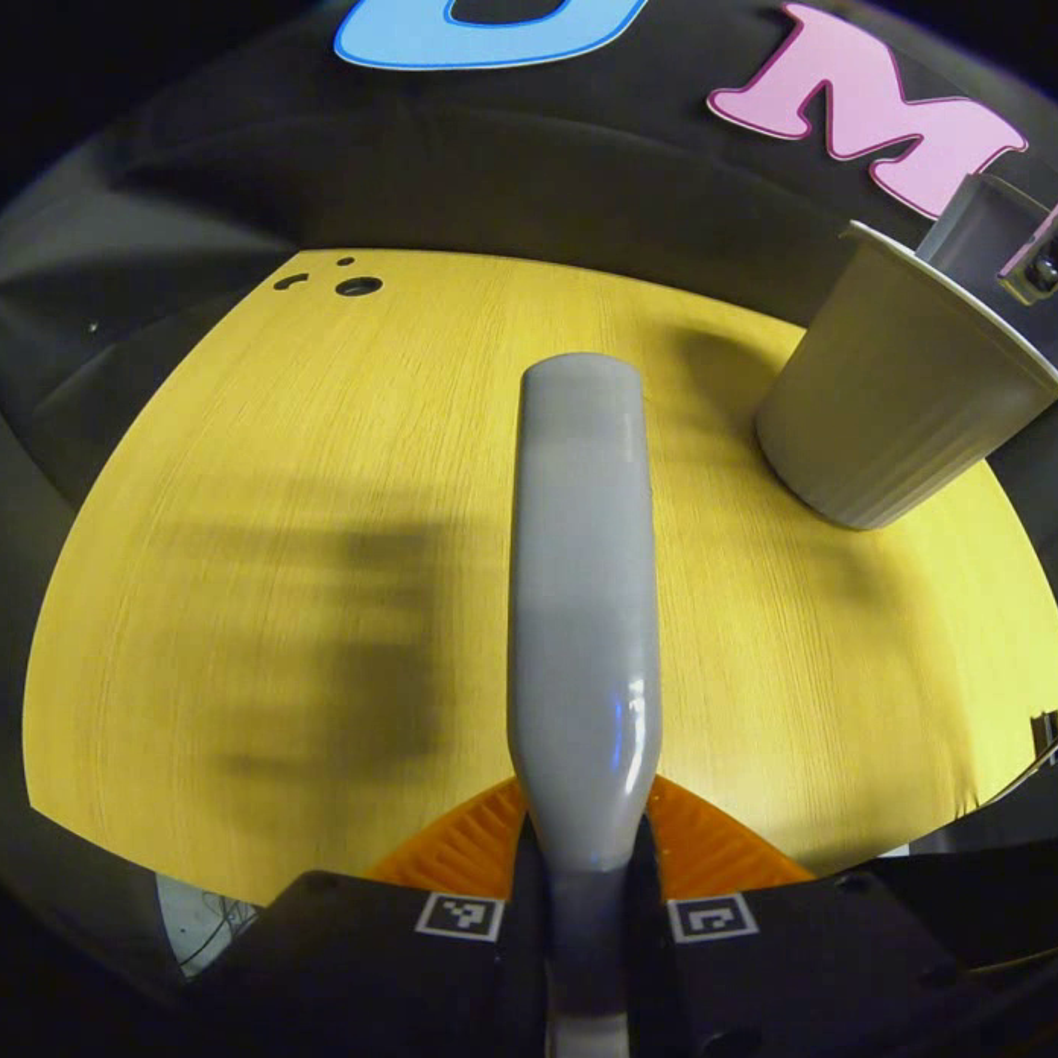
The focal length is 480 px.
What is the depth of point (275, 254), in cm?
43.1
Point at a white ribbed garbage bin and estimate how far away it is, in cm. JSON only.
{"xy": [896, 411], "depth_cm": 27.5}
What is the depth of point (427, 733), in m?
0.227
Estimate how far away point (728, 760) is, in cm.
25.7
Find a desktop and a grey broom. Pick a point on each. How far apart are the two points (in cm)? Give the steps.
Desktop: at (303, 502), depth ≈ 27.6 cm
Grey broom: at (584, 593), depth ≈ 10.8 cm
Offset across the image ≈ 19.2 cm
Depth offset = 27.6 - 10.8 = 16.8 cm
Total distance = √(offset across the image² + depth offset²) = √(19.2² + 16.8²) = 25.5 cm
